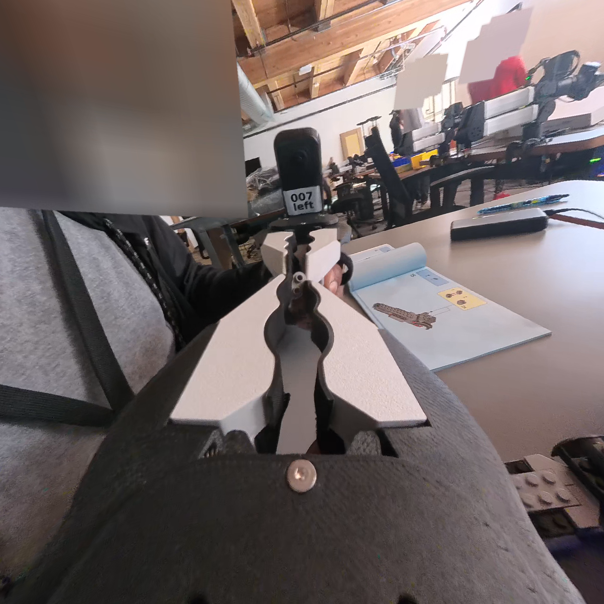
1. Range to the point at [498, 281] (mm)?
The point at [498, 281] sits about 314 millimetres away.
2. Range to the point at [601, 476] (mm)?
The point at [601, 476] sits about 120 millimetres away.
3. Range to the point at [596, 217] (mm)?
The point at [596, 217] sits about 383 millimetres away.
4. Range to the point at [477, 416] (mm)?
The point at [477, 416] sits about 182 millimetres away.
